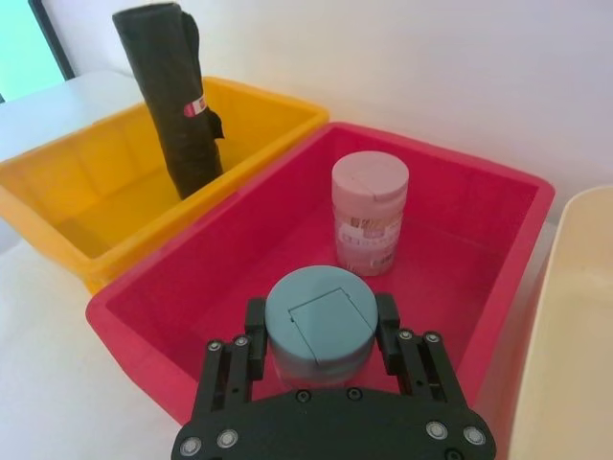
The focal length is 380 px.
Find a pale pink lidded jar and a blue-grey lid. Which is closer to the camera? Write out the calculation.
Pale pink lidded jar: pixel (369, 214), depth ≈ 23.4 cm
Blue-grey lid: pixel (321, 319), depth ≈ 16.1 cm
Compare the depths: 16.1 < 23.4
Answer: blue-grey lid
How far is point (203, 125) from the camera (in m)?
0.31
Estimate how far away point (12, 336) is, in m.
0.26
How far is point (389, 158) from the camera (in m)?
0.25
